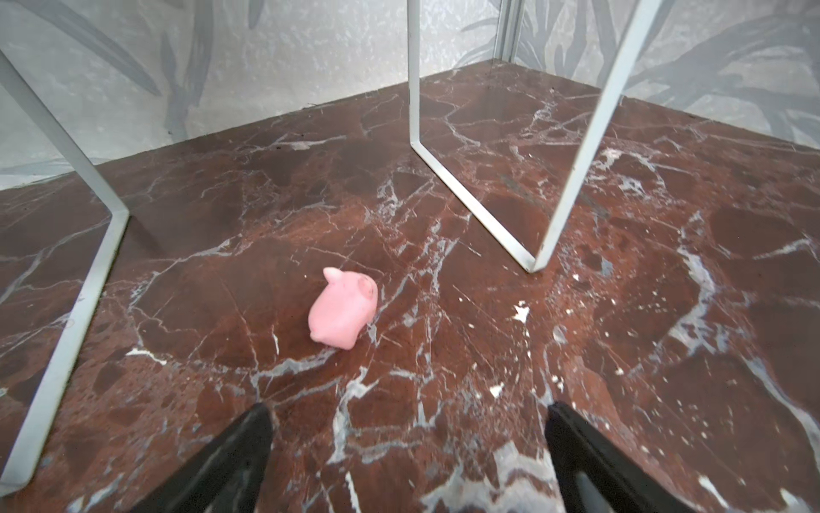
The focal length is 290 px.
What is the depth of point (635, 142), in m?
0.324
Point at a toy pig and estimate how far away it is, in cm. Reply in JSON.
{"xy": [343, 308], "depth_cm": 15.7}
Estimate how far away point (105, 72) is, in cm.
31.4
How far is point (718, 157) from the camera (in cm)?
29.8
